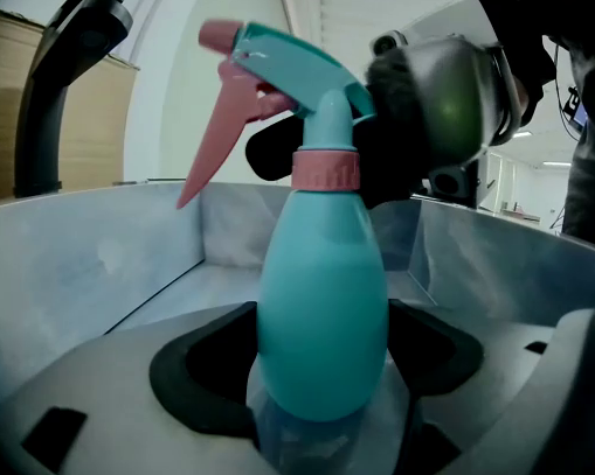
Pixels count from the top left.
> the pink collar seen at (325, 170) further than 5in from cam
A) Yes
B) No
B
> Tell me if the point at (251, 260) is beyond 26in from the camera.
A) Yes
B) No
B
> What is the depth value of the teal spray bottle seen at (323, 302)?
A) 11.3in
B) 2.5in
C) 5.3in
B
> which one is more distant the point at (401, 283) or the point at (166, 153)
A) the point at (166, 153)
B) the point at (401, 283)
A
